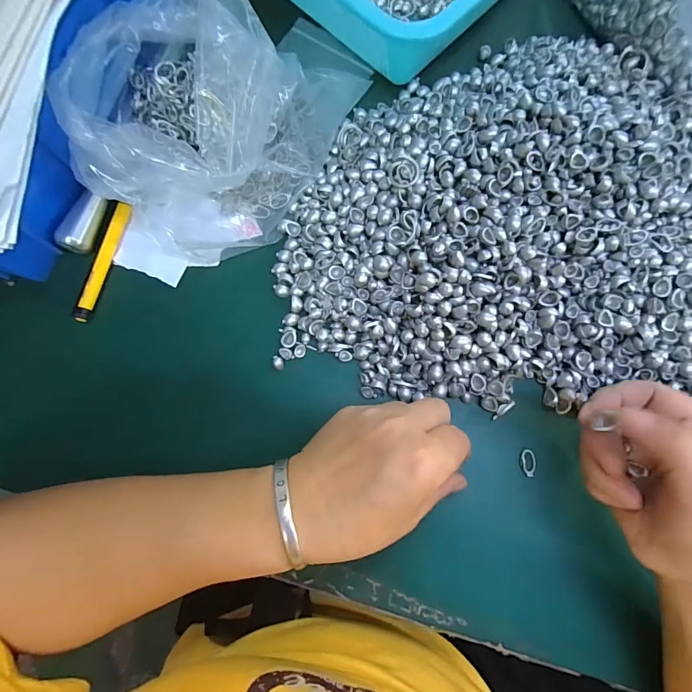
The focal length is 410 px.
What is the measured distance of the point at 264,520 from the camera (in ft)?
0.690

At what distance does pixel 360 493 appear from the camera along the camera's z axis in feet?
0.661

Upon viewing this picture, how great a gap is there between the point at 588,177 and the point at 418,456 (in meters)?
0.217

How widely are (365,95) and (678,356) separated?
298mm

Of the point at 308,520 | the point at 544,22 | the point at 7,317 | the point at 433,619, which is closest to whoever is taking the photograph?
the point at 308,520

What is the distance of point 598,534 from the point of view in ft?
0.839

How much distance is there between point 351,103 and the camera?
1.058 feet

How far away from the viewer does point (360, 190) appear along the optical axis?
0.957 feet

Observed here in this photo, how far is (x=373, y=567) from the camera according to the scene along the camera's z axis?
0.858 feet

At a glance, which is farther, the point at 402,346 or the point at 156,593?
the point at 402,346

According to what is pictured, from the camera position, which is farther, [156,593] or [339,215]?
[339,215]

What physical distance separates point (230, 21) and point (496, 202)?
199 millimetres

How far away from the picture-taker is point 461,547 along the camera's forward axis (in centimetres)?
26.1

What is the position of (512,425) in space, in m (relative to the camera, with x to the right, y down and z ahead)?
(0.116, 0.055, 0.275)

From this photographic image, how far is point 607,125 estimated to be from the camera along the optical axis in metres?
0.259

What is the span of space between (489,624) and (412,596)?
52 mm

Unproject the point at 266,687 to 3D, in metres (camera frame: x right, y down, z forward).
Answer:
(-0.038, 0.166, 0.201)

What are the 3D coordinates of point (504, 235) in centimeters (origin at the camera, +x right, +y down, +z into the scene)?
(10.6, -7.3, 26.6)

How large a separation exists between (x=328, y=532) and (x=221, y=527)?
55 millimetres

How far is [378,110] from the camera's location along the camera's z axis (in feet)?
1.064

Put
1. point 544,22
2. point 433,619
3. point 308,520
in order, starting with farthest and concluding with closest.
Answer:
point 544,22 → point 433,619 → point 308,520

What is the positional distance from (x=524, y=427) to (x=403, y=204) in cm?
17.6
